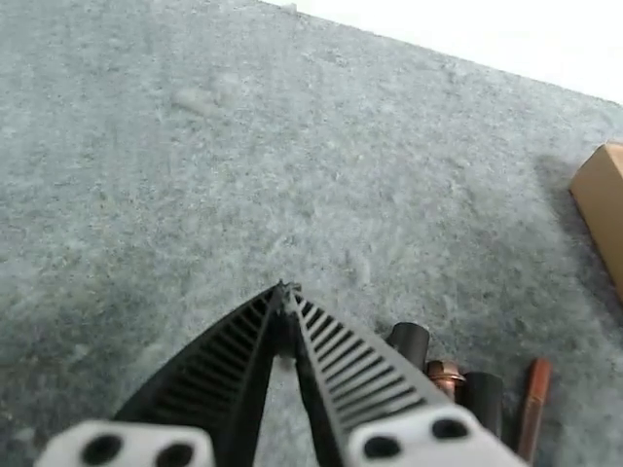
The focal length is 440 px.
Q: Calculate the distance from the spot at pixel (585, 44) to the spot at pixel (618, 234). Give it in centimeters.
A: 22.1
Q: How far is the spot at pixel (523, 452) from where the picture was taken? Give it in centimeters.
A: 18.8
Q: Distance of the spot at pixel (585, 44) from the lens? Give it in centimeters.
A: 39.9
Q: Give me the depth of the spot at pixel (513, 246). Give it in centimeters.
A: 27.3
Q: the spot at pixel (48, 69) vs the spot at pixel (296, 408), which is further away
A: spot at pixel (48, 69)
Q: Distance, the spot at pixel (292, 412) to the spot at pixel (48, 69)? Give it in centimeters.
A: 25.0
